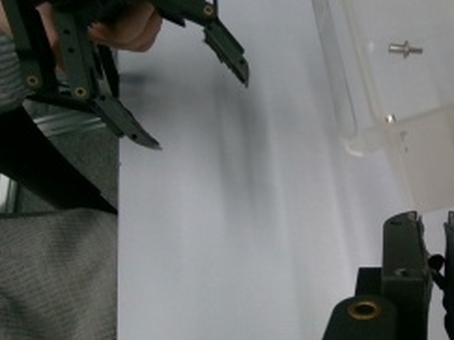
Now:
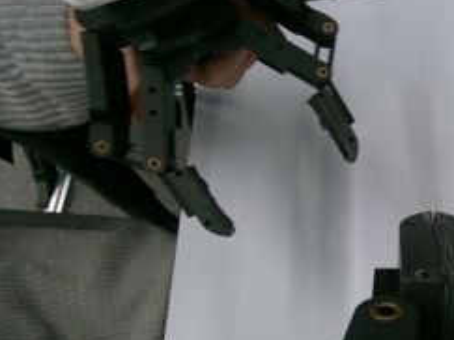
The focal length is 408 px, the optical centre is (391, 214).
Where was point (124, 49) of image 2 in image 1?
[39, 7]
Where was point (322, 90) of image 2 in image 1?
[210, 25]
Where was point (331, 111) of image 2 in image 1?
[221, 41]
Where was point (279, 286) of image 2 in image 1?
[215, 216]
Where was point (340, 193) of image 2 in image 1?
[259, 134]
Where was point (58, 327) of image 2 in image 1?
[20, 299]
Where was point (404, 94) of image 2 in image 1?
[303, 48]
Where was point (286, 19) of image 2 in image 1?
out of view
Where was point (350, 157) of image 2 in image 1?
[244, 79]
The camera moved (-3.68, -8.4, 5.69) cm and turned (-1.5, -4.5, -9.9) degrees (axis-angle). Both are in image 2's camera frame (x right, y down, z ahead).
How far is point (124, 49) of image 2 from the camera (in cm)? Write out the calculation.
Match in image 1: (39, 7)
Lens distortion: small
Corrected for the turn = (39, 7) rotated by (1.5, 4.5, 9.9) degrees = (125, -47)
Shift in y = -47 - 49 = -96 px
Pixels from centre = -47 - 214 = -261 px
Depth = (focal length * move down - pixels from centre * move ahead) / shift = (408 * (-8.4) - (-261) * 5.69) / (-96) = (-3427.2 - (-1485.09)) / (-96) = -1942.11 / (-96) = 20.2 cm
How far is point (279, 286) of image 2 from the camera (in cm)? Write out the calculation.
Match in image 1: (215, 216)
Lens distortion: small
Corrected for the turn = (215, 216) rotated by (1.5, 4.5, 9.9) degrees = (255, 179)
Shift in y = 179 - 286 = -107 px
Pixels from centre = 179 - 214 = -35 px
Depth = (focal length * move down - pixels from centre * move ahead) / shift = (408 * (-8.4) - (-35) * 5.69) / (-107) = (-3427.2 - (-199.15)) / (-107) = -3228.05 / (-107) = 30.2 cm
